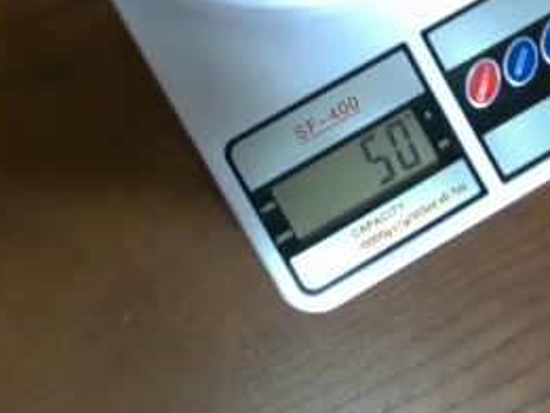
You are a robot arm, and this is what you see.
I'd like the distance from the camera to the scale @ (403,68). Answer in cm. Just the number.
21.5

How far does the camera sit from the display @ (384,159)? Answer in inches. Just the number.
8.5

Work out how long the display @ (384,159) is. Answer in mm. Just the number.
51

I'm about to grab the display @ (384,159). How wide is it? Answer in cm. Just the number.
1.8

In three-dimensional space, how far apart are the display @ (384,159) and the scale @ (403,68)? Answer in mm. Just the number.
29

